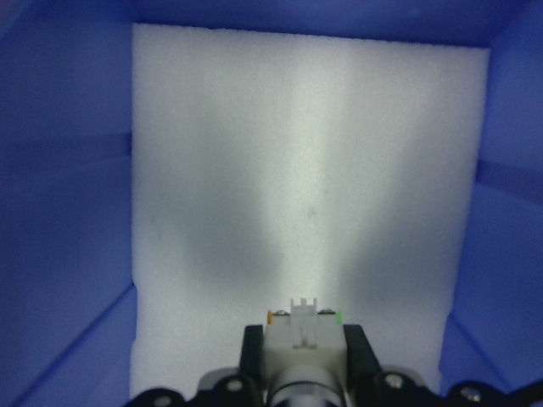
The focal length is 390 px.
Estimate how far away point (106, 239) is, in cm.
20.3
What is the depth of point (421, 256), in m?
0.231
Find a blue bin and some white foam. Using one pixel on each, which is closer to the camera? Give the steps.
Blue bin: pixel (69, 292), depth ≈ 17.4 cm
White foam: pixel (304, 163), depth ≈ 22.3 cm
Comparison: 17.4 < 22.3
Closer to the camera: blue bin
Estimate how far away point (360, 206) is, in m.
0.227
